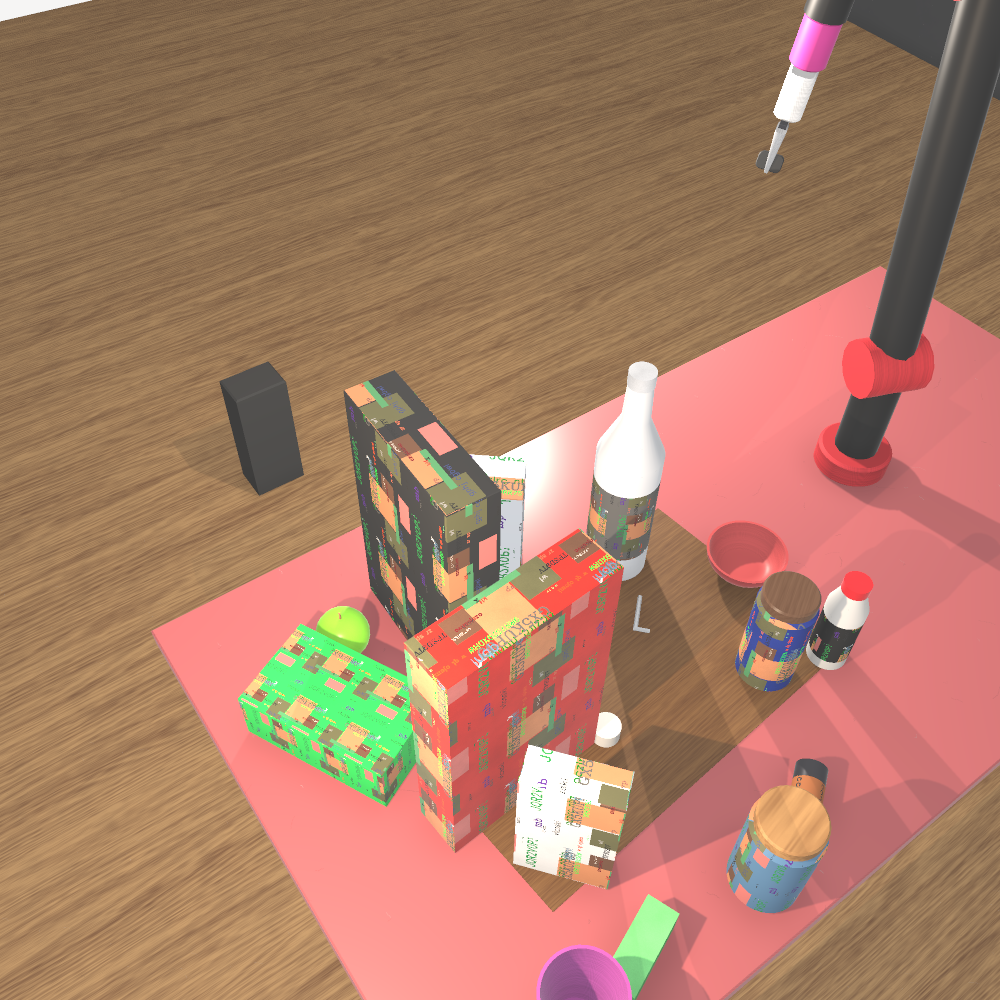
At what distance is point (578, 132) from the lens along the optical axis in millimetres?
3743

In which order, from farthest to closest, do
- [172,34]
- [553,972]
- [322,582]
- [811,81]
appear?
[172,34] → [811,81] → [322,582] → [553,972]

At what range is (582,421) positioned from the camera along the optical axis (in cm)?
140.3

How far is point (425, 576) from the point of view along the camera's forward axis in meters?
0.983

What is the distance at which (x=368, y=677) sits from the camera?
1.039 metres

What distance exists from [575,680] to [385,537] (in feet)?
0.862

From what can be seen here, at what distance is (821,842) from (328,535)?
170.6 cm

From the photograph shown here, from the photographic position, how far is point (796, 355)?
4.942ft

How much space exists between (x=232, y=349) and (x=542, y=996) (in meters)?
2.351

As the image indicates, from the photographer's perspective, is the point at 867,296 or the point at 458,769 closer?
the point at 458,769

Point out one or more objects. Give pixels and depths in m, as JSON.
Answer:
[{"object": "box", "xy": [335, 713], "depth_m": 1.010}, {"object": "jar", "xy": [778, 848], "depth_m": 0.856}]

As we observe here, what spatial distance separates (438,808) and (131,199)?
3.021 metres

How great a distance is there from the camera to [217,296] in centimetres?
303.5

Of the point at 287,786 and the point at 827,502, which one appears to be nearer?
the point at 287,786

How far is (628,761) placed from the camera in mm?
1052

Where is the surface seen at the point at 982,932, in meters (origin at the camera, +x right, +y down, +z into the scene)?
(0.871, 0.781, 1.799)

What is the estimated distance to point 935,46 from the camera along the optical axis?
4.120 metres

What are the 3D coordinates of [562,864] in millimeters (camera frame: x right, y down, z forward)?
(59, 346, 947)
